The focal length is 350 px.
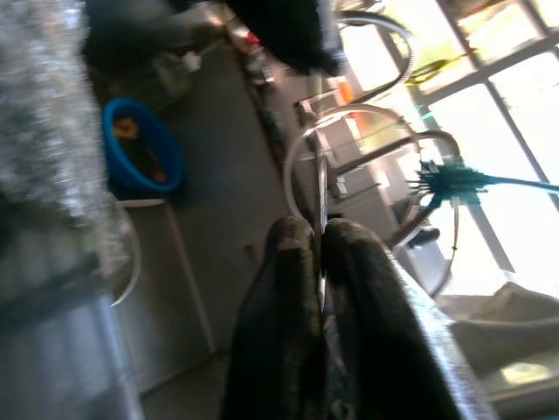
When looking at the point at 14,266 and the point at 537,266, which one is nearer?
the point at 14,266

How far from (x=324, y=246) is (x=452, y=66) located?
0.633m

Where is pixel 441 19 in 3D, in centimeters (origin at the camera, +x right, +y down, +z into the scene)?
(28.3, -32.8, 60.4)

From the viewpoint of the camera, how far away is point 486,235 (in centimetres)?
55.6

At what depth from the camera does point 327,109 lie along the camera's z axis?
61.5 cm

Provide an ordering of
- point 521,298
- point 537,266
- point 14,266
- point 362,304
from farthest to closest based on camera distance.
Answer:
point 537,266, point 521,298, point 14,266, point 362,304

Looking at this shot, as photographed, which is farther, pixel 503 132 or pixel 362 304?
pixel 503 132

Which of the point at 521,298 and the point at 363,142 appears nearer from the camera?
the point at 521,298

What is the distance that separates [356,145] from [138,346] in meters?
0.452

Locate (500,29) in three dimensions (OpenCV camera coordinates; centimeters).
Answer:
(36.6, -29.5, 57.3)

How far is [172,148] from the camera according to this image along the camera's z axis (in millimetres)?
627

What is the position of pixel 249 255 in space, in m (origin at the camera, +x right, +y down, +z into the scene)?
(-0.051, 0.082, 0.581)

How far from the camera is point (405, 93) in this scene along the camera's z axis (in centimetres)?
61.6

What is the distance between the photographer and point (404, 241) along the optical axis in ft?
1.321

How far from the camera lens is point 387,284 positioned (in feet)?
0.208

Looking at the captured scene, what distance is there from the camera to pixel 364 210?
0.591m

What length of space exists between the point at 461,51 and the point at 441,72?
0.147 ft

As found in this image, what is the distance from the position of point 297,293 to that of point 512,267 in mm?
597

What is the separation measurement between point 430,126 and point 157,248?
19.67 inches

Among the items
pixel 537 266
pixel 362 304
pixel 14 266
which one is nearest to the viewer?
pixel 362 304

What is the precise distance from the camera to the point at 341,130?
0.614 meters

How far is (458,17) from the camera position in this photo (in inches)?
23.36

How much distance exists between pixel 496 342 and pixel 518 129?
36.0 cm
